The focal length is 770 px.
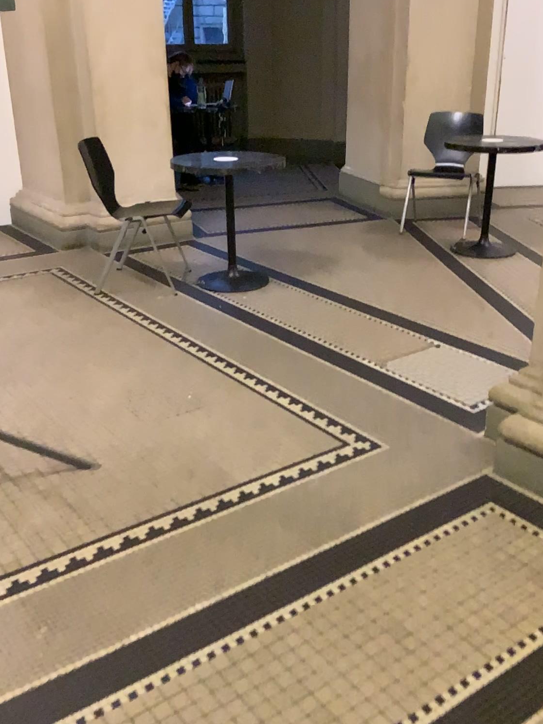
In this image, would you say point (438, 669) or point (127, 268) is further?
point (127, 268)

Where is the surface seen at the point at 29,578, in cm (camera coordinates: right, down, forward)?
(-65, 58, 211)

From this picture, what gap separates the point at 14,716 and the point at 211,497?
93 cm

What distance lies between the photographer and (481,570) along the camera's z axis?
6.82ft

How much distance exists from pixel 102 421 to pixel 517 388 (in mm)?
1529

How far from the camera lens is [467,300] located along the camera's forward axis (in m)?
4.16

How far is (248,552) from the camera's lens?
7.24 feet

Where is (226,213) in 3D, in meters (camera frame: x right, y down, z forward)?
(-0.26, -0.86, 4.50)

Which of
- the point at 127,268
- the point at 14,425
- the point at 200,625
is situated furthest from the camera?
the point at 127,268

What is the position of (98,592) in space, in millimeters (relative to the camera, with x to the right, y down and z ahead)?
(-451, 603, 2049)

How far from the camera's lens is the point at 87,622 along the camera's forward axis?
1947 mm

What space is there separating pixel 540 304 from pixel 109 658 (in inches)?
66.7

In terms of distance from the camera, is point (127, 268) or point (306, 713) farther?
point (127, 268)

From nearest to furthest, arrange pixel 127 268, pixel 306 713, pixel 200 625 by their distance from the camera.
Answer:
pixel 306 713 → pixel 200 625 → pixel 127 268

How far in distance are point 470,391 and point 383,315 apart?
0.98 meters

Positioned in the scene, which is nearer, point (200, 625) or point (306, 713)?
point (306, 713)

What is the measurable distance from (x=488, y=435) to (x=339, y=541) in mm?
756

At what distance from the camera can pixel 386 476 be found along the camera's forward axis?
2.57 m

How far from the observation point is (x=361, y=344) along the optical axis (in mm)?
3625

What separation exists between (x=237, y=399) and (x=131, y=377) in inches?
20.4

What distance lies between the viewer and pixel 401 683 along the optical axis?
173 cm

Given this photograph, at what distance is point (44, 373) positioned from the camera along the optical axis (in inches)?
134

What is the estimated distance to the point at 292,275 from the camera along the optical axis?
470 centimetres
